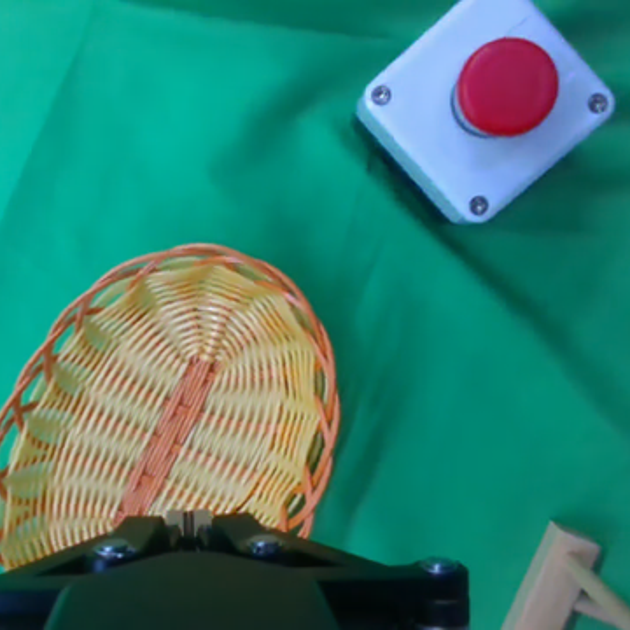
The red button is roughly 3.4 centimetres across.
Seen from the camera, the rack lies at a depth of 37.7 centimetres.
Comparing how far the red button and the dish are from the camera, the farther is the dish.
